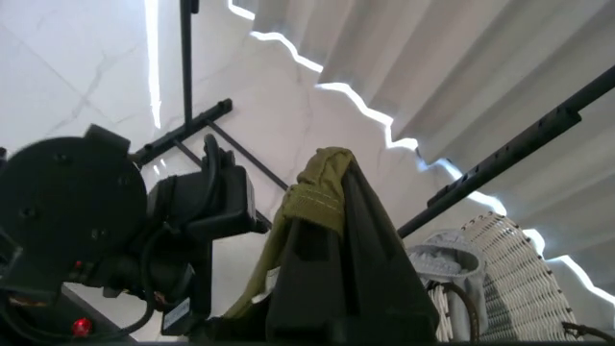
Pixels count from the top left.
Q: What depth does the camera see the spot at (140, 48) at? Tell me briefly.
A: Approximately 120 centimetres.
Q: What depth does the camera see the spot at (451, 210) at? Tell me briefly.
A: Approximately 125 centimetres.
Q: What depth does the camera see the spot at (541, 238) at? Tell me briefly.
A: Approximately 123 centimetres.
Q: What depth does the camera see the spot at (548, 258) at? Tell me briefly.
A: Approximately 123 centimetres.
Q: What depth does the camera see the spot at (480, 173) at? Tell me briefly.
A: Approximately 52 centimetres.
